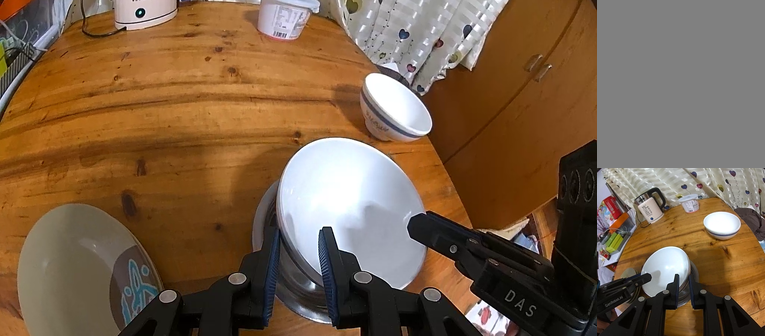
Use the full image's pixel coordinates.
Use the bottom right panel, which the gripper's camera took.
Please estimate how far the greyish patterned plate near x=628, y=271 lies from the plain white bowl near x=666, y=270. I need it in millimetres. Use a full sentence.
As the crow flies, the greyish patterned plate near x=628, y=271 to the plain white bowl near x=666, y=270 is 210 millimetres.
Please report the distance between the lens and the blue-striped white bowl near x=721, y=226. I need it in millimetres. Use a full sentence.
The picture puts the blue-striped white bowl near x=721, y=226 at a depth of 228 millimetres.
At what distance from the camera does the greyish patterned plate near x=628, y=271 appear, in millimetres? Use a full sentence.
The greyish patterned plate near x=628, y=271 has a depth from the camera of 271 millimetres.
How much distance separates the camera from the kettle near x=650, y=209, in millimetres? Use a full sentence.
The picture puts the kettle near x=650, y=209 at a depth of 459 millimetres.
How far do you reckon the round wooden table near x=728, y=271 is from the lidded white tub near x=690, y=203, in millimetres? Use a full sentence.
The lidded white tub near x=690, y=203 lies at a distance from the round wooden table near x=728, y=271 of about 363 millimetres.
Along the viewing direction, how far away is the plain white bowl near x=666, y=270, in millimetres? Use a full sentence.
Measured from the camera, the plain white bowl near x=666, y=270 is 175 millimetres away.
